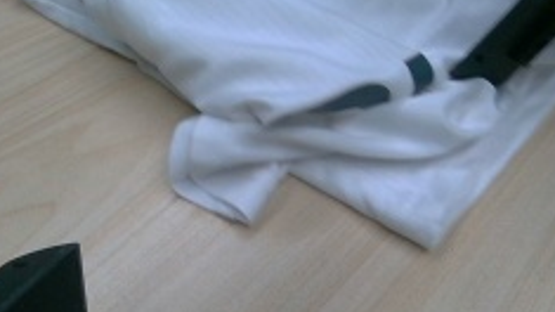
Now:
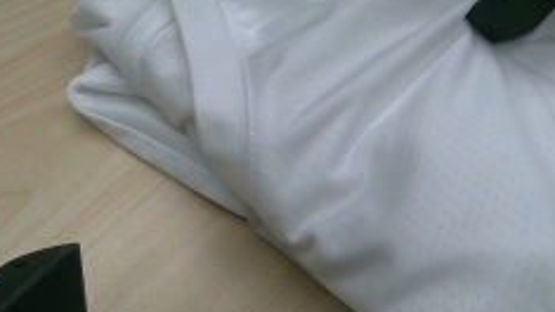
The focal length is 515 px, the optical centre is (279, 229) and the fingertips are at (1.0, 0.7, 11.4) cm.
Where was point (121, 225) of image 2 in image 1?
[141, 234]
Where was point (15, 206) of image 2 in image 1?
[43, 218]
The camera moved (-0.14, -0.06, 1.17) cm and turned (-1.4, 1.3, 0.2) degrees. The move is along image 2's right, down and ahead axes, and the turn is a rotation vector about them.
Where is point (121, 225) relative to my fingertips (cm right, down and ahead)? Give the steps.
Match in image 1: (141, 234)
Lens distortion: small
Corrected for the turn = (141, 234) rotated by (1.4, -1.3, -0.2) degrees = (128, 222)
Disparity in x = 128 - 121 = 7 px, too small to triangulate
Estimated depth ≈ 15.8 cm
Right of the camera = (x - centre x) · depth / focal length = (121 - 279) · 15.8 / 515 = -4.8 cm
Down from the camera = (y - centre y) · depth / focal length = (225 - 229) · 15.8 / 515 = -0.1 cm
From the fingertips = (right, down, depth) - fingertips = (-4.8, -0.1, 15.8) - (1.0, 0.7, 11.4) = (-5.8, -0.8, 4.4) cm
Between the fingers? no
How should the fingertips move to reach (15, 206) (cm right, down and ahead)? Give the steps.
Match in image 1: (43, 218)
Lens distortion: small, but the shift is too small to rely on once the turn is undone
Estimated depth ≈ 15.8 cm
Right of the camera = (x - centre x) · depth / focal length = (15 - 279) · 15.8 / 515 = -8.1 cm
Down from the camera = (y - centre y) · depth / focal length = (206 - 229) · 15.8 / 515 = -0.7 cm
From the fingertips = (right, down, depth) - fingertips = (-8.1, -0.7, 15.8) - (1.0, 0.7, 11.4) = (-9.1, -1.4, 4.4) cm
Between the fingers? no
